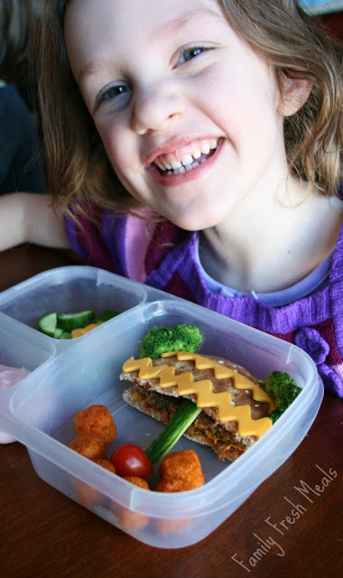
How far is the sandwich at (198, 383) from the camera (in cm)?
35.9
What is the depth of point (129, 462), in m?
0.326
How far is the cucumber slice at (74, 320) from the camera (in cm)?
45.5
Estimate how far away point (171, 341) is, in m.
0.394
